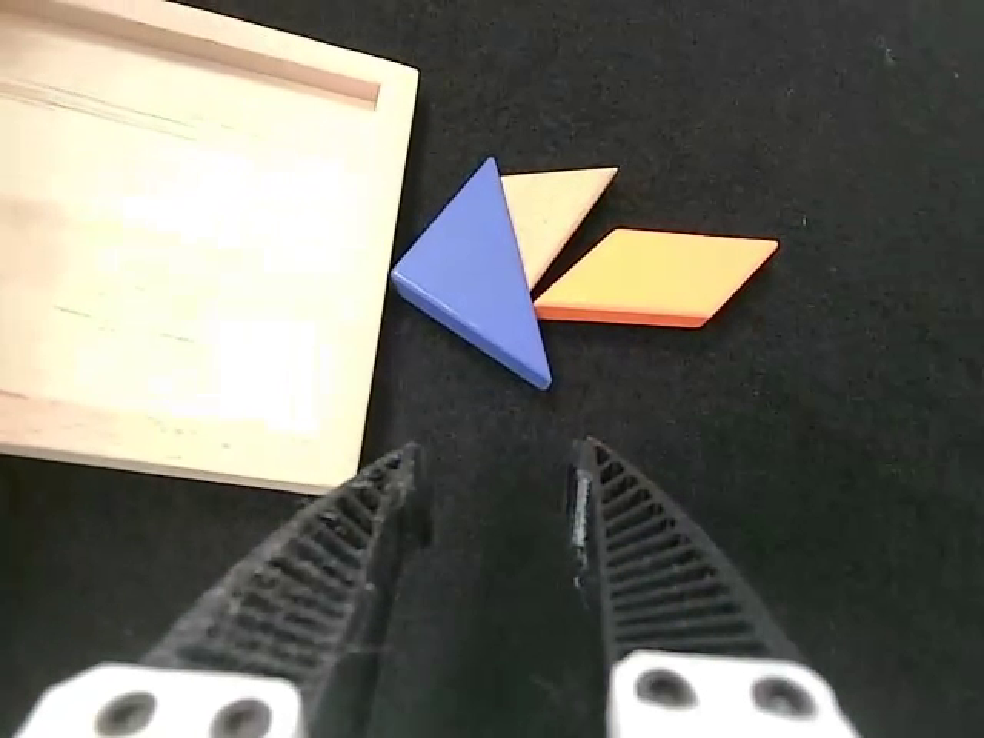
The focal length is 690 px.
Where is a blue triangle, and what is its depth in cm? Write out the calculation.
Location: (463, 275)
Edge pixels: (410, 301), (523, 272)
Apparent size = √((523 - 410)² + (301 - 272)²) = 117 px
Actual size ≈ 3.0 cm
Depth = focal length × actual size / apparent size = 690 × 3.0 / 117 = 17.7 cm
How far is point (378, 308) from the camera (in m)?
0.172
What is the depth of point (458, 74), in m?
0.201
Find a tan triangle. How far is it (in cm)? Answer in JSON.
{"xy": [551, 203], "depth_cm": 18.8}
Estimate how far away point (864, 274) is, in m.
0.204
